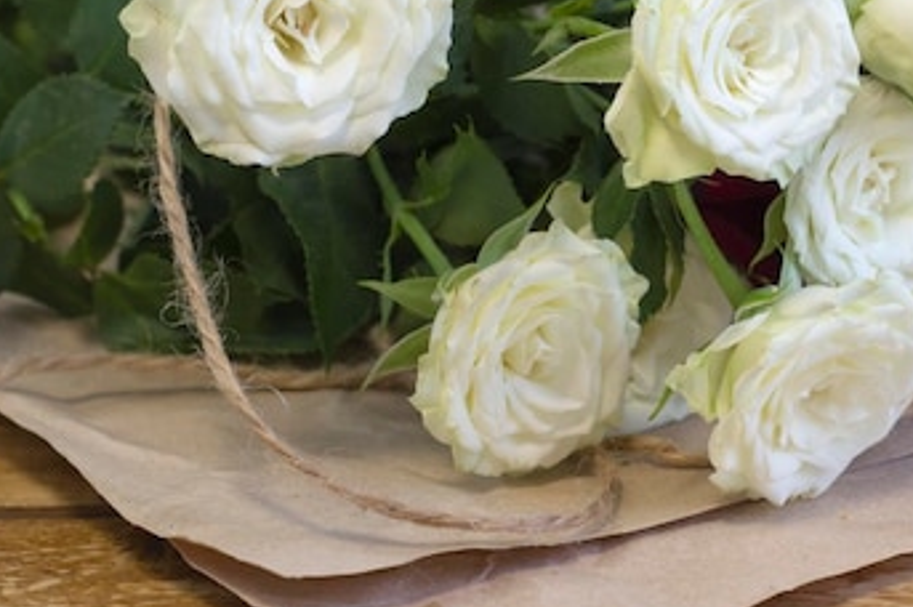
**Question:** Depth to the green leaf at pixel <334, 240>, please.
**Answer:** 61.0 cm

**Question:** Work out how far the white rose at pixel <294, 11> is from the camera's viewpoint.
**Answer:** 55.0 cm

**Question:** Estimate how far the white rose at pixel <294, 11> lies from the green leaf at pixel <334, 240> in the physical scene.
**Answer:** 7.3 cm

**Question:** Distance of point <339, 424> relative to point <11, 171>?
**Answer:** 9.1 cm

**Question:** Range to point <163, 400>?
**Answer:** 62.9 cm

